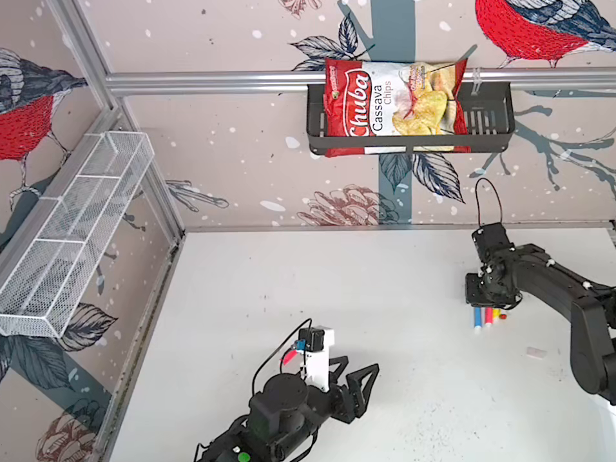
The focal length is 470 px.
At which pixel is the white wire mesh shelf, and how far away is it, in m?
(86, 205), 0.847 m
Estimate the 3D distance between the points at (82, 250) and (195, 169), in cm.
45.9
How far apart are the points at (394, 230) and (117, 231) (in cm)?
67.3
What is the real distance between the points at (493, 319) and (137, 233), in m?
0.863
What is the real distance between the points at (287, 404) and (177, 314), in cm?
61.2
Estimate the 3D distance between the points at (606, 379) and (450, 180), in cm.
70.2
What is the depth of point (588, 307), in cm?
60.1
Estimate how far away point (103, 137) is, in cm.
90.5
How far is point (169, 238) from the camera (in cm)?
126.0
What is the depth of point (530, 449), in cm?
89.1
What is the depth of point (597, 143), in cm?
109.3
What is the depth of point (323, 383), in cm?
68.9
